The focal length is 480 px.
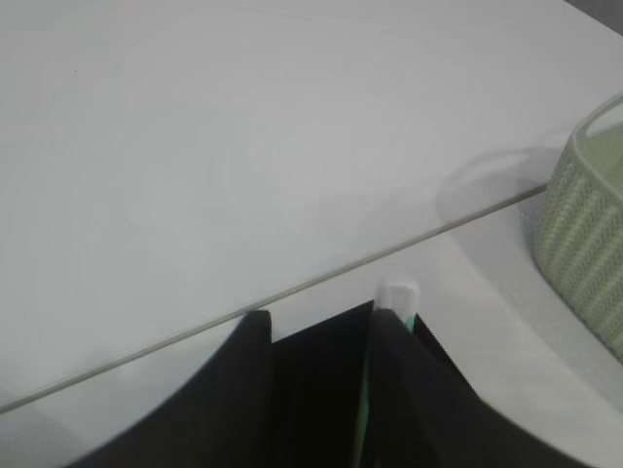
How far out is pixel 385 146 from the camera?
39.6 cm

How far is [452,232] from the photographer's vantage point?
34.0 centimetres

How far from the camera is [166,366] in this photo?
0.26 m

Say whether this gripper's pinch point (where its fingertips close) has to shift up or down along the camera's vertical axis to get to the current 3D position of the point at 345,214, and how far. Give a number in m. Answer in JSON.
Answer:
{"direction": "up", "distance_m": 0.034}

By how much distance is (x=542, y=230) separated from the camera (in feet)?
0.99

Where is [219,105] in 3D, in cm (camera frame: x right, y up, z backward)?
(-7.9, 9.7, -41.4)

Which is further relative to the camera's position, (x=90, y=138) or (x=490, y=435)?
(x=90, y=138)

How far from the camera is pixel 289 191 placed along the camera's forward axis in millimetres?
353

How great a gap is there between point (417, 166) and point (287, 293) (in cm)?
15.8

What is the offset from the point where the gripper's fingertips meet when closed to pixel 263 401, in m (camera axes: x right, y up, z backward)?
(-0.012, -0.007, 0.019)

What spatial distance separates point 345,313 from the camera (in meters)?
0.17

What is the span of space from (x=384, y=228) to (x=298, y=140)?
109mm

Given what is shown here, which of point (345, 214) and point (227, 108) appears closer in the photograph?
point (345, 214)

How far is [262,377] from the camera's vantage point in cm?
9.9

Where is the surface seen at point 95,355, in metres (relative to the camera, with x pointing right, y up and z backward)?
(-0.117, -0.074, -0.262)

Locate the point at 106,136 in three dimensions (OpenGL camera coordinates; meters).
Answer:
(-0.160, 0.064, -0.376)

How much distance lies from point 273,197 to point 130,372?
0.15m

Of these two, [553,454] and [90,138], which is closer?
[553,454]

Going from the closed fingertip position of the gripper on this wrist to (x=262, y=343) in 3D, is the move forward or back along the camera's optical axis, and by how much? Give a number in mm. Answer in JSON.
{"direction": "back", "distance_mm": 22}

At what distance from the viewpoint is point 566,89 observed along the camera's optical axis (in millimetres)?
475

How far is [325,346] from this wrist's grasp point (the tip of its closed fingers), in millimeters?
47

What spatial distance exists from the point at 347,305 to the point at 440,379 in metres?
0.21

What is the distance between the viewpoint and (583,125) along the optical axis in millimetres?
281

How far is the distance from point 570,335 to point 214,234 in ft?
0.76

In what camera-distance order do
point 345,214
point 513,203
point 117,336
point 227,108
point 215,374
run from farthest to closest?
point 227,108, point 513,203, point 345,214, point 117,336, point 215,374

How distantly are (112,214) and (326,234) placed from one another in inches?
5.76

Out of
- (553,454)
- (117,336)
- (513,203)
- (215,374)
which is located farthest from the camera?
(513,203)
